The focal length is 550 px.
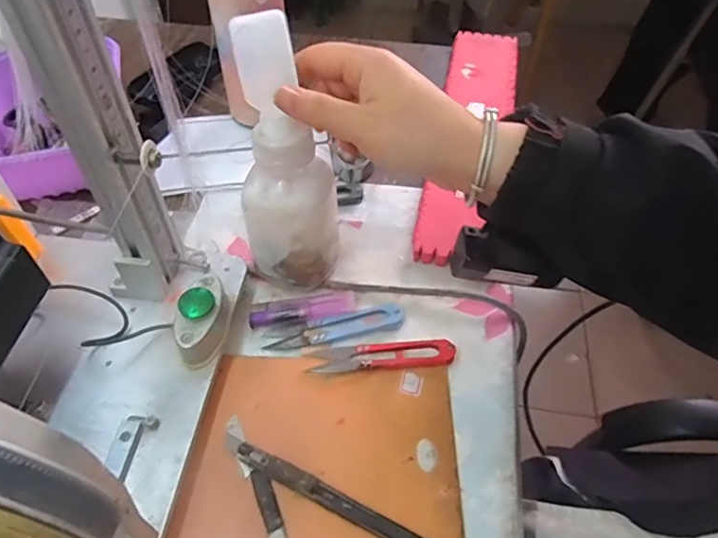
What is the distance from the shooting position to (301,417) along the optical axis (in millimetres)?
356

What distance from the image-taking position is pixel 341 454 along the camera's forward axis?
0.34 metres

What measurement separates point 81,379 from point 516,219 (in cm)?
29.5

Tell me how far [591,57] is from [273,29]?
2060mm

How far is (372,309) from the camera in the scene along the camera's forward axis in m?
0.41

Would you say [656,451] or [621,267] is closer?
[621,267]

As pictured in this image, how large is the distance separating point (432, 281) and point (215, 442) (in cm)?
19.8

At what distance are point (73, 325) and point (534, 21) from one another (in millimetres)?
1967

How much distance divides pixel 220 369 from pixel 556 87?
2.15m

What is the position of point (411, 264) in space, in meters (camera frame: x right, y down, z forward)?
(0.042, -0.004, 0.444)

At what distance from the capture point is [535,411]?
3.553 feet

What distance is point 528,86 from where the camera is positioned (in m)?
2.16

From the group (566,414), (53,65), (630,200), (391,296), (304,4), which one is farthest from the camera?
(304,4)

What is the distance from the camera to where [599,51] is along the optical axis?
2.03 metres

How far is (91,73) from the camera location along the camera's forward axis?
0.27 metres

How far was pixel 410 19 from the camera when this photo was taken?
6.280ft

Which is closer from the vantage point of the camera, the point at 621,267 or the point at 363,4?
the point at 621,267

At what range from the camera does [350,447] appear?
1.139 ft

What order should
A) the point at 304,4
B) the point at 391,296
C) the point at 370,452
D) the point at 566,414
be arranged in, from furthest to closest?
the point at 304,4, the point at 566,414, the point at 391,296, the point at 370,452

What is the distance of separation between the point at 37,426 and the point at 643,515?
1.043 feet

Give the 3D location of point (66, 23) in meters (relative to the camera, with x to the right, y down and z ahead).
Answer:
(-0.137, -0.115, 0.249)

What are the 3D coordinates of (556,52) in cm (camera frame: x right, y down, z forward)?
(73.0, -80.2, 204.9)

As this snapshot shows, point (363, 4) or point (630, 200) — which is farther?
point (363, 4)
